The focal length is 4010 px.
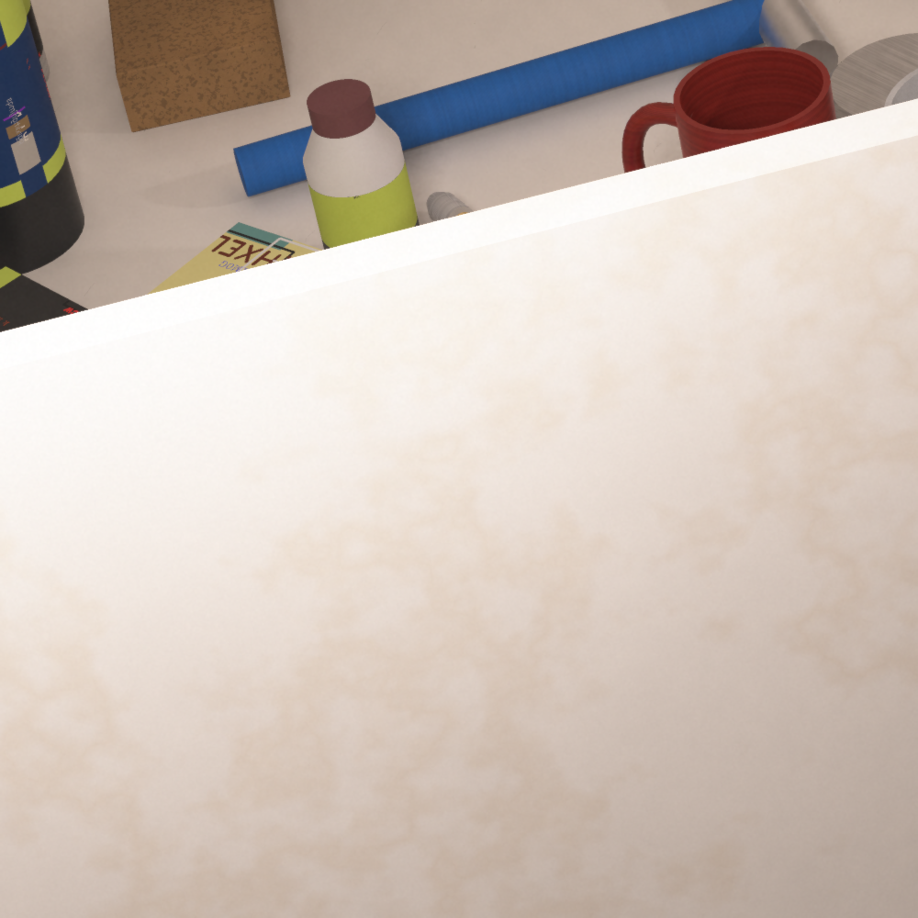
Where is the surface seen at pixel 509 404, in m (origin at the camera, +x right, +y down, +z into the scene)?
(0.016, -0.017, 1.262)

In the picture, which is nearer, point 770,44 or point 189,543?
point 189,543

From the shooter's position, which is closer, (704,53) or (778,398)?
(778,398)

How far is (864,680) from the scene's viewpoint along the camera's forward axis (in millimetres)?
1352

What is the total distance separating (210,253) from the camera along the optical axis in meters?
1.796

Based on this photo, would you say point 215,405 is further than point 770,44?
No

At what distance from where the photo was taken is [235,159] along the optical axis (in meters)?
1.978

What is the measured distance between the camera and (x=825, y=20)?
200.8 centimetres

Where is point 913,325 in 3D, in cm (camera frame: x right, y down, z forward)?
(14.4, -4.2, 127.2)

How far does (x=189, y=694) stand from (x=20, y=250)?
0.681 meters

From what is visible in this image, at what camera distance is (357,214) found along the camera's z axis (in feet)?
6.085

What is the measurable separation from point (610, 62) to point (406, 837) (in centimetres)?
70.5

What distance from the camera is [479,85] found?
6.468ft

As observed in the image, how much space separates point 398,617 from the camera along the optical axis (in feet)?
4.272

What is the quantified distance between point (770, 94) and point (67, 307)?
0.345m

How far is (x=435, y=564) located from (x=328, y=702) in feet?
0.207

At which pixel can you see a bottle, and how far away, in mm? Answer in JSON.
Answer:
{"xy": [354, 167], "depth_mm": 1842}

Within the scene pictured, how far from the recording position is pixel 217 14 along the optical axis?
205.3 cm
